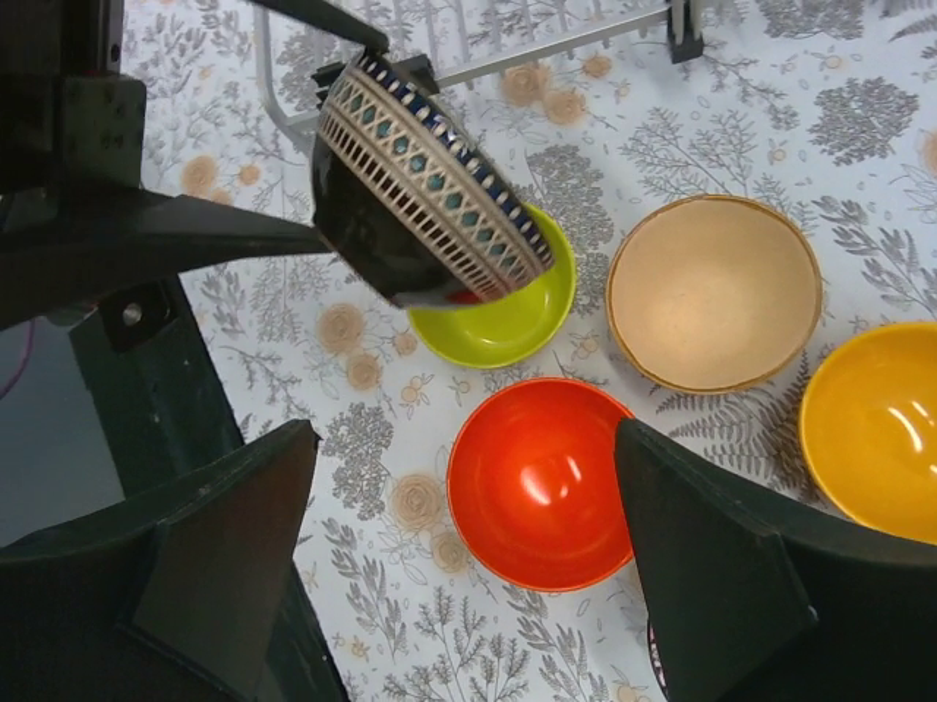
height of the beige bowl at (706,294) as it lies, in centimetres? approximately 6.0 cm
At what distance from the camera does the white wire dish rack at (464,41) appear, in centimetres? approximately 46.2 cm
